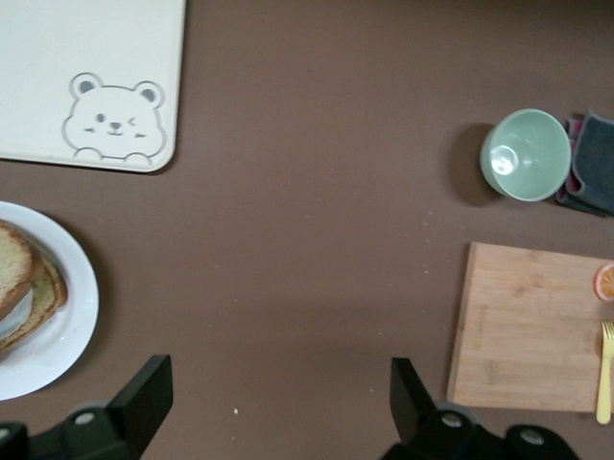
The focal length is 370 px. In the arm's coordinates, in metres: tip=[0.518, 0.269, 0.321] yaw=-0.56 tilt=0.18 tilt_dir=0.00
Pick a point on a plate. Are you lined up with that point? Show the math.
Plate: pixel (48, 354)
Spot straight below the gripper: (260, 272)
Error right in the picture ≈ -0.252 m
Error up in the picture ≈ -0.089 m
Picture right, in the arm's axes = (cos(yaw), sin(yaw)) = (cos(-0.56), sin(-0.56)) = (0.847, -0.531)
Picture up, in the arm's axes = (-sin(yaw), cos(yaw)) = (0.531, 0.847)
Move = error right × picture right + error up × picture up = -0.252 × (0.847, -0.531) + (-0.089) × (0.531, 0.847) = (-0.261, 0.058) m
Goal = tip + move = (0.518, 0.269) + (-0.261, 0.058) = (0.257, 0.327) m
Length of the move = √((-0.261)² + 0.058²) = 0.267 m
Lined up (within 0.02 m)? 0.267 ≥ 0.02, so no
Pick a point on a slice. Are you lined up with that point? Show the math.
Slice: pixel (50, 291)
Spot straight below the gripper: (260, 272)
Error right in the picture ≈ -0.246 m
Error up in the picture ≈ -0.014 m
Picture right, in the arm's axes = (cos(yaw), sin(yaw)) = (cos(-0.56), sin(-0.56)) = (0.847, -0.531)
Picture up, in the arm's axes = (-sin(yaw), cos(yaw)) = (0.531, 0.847)
Move = error right × picture right + error up × picture up = -0.246 × (0.847, -0.531) + (-0.014) × (0.531, 0.847) = (-0.216, 0.119) m
Goal = tip + move = (0.518, 0.269) + (-0.216, 0.119) = (0.302, 0.388) m
Length of the move = √((-0.216)² + 0.119²) = 0.247 m
Lined up (within 0.02 m)? 0.247 ≥ 0.02, so no
